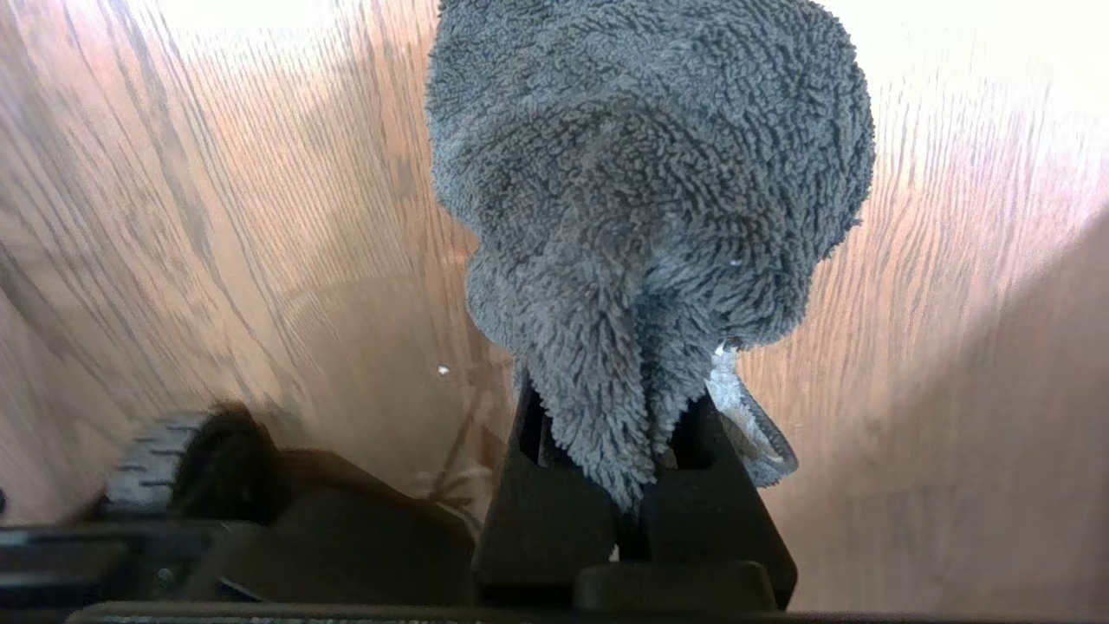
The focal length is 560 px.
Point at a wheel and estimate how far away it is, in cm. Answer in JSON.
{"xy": [197, 466], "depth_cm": 44.7}
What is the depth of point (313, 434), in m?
0.543
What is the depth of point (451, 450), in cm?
54.8
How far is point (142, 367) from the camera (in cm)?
51.8
